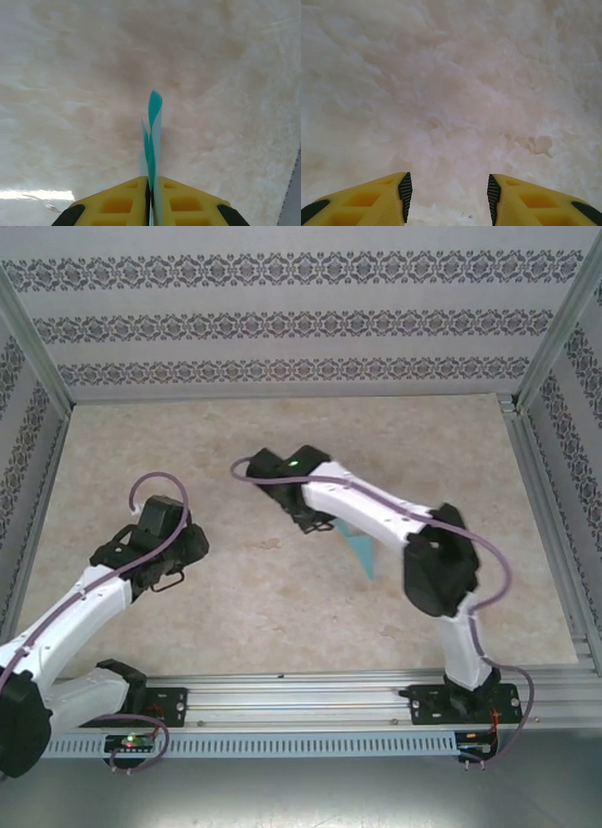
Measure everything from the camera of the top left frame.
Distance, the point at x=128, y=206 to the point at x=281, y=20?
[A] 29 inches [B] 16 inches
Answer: B
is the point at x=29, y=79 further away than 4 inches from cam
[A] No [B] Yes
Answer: B
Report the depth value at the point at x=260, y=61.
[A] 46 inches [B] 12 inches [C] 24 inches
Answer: B
